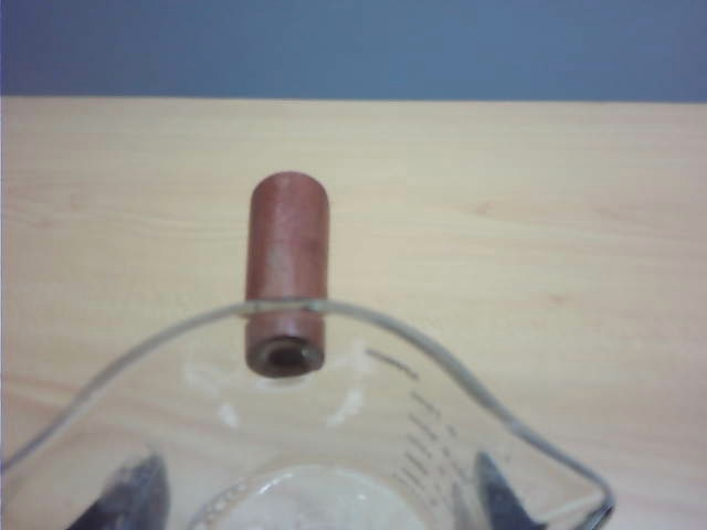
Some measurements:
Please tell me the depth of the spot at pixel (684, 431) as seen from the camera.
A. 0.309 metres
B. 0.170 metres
B. 0.170 metres
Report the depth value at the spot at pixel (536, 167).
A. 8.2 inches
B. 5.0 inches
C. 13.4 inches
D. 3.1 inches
C. 13.4 inches
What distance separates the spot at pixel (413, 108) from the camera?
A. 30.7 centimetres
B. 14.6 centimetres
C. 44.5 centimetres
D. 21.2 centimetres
C. 44.5 centimetres
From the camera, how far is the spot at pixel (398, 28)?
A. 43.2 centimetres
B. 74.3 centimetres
A. 43.2 centimetres
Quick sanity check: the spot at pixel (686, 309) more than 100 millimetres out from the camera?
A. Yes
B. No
A. Yes
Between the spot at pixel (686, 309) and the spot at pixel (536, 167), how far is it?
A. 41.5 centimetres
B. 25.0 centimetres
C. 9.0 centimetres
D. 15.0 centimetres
D. 15.0 centimetres
